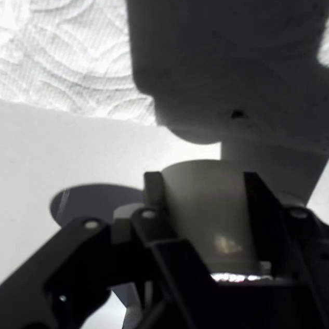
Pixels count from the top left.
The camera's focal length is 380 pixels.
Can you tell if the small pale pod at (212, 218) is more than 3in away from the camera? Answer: Yes.
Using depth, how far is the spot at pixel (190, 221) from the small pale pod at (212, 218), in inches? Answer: 0.3
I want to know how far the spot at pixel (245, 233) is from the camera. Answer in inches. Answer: 5.9
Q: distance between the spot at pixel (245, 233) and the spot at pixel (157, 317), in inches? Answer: 2.8
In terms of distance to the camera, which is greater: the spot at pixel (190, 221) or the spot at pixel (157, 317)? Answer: spot at pixel (190, 221)
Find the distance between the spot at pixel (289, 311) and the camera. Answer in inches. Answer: 3.6
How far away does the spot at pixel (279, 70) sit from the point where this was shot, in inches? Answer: 5.4
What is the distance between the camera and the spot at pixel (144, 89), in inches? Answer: 5.9
